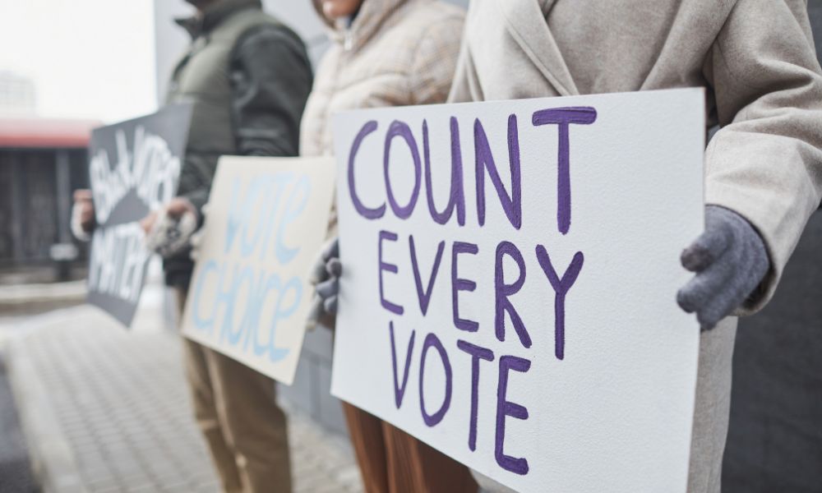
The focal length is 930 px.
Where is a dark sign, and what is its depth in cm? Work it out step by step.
Pixel: (129, 200)
Opposite edges: (104, 310), (152, 114)
Span in pixels = sqrt((152 - 104)^2 + (310 - 114)^2) = 202 px
True span ≈ 48.3 cm
Distance = focal length * true span / span in pixels = 930 * 48.3 / 202 = 222.4 cm
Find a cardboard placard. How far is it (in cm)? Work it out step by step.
Pixel: (260, 260)
Opposite edges: (240, 361), (279, 158)
Span in pixels = sqrt((279 - 240)^2 + (361 - 158)^2) = 207 px
True span ≈ 41.0 cm
Distance = focal length * true span / span in pixels = 930 * 41.0 / 207 = 184.2 cm
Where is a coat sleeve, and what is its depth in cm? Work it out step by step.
Pixel: (269, 91)
Opposite edges: (265, 155), (272, 25)
Span in pixels = sqrt((272 - 265)^2 + (155 - 25)^2) = 130 px
True span ≈ 30.0 cm
Distance = focal length * true span / span in pixels = 930 * 30.0 / 130 = 214.6 cm
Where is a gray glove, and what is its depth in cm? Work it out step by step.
Pixel: (722, 266)
Opposite edges: (703, 329), (739, 215)
Span in pixels = sqrt((739 - 703)^2 + (329 - 215)^2) = 120 px
True span ≈ 14.5 cm
Distance = focal length * true span / span in pixels = 930 * 14.5 / 120 = 112.4 cm
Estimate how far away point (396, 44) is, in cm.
176.4
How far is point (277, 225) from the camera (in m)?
1.81
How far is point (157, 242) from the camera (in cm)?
198.7
